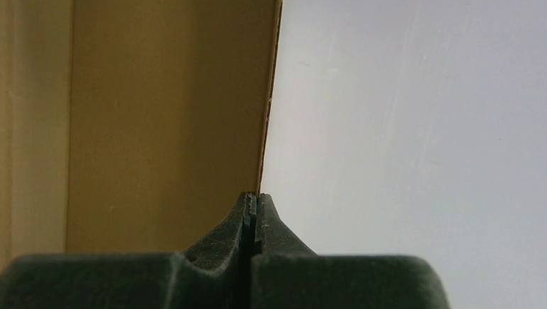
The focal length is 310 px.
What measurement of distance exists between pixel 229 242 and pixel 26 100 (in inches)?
6.45

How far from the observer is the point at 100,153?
0.594 ft

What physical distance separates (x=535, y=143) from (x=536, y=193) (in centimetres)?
8.3

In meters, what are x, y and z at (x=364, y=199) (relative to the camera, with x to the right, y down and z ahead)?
(0.179, 0.088, 0.603)

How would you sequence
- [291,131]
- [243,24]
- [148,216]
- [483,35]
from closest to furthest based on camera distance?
1. [243,24]
2. [148,216]
3. [483,35]
4. [291,131]

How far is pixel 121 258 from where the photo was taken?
33 mm

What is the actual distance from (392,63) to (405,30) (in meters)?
0.058

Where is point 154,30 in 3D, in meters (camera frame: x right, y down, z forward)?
(-0.065, -0.067, 0.166)

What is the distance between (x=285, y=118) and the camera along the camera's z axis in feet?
2.047

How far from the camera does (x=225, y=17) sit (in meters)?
0.157

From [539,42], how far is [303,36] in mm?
369

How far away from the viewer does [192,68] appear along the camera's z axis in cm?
16.4

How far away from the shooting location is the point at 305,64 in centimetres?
59.2

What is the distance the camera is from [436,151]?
546 millimetres

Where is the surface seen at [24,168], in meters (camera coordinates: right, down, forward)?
(-0.148, 0.008, 0.178)

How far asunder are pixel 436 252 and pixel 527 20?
41.0 centimetres

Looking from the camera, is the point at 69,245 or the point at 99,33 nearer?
the point at 99,33

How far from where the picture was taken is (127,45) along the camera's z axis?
6.72 inches

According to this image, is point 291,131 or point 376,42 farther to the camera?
point 291,131

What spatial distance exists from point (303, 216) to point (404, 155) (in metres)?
0.235

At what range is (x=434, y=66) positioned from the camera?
0.524 meters

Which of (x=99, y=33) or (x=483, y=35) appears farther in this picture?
(x=483, y=35)

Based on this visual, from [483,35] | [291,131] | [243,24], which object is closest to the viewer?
[243,24]
